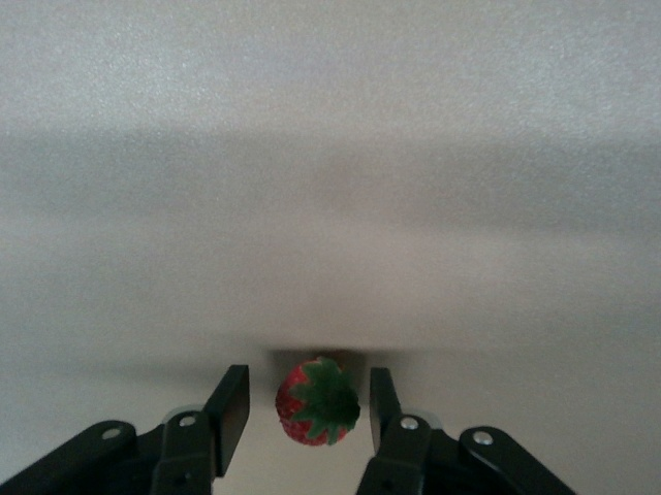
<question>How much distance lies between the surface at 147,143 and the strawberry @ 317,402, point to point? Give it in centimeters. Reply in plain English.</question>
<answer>The straight-line distance between the surface at 147,143 and the strawberry @ 317,402 is 11 centimeters.</answer>
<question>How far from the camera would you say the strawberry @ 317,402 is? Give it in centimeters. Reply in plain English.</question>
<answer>In camera coordinates, the strawberry @ 317,402 has a depth of 14 centimeters.</answer>
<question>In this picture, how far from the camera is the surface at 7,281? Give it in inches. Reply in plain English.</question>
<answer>The z-distance from the camera to the surface at 7,281 is 7 inches.</answer>
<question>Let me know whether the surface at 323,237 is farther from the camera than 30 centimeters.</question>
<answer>no</answer>
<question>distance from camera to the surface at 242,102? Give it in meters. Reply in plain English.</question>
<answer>The depth of the surface at 242,102 is 0.14 meters.</answer>
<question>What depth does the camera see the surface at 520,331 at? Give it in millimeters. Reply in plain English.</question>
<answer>The distance from the camera to the surface at 520,331 is 152 millimeters.</answer>
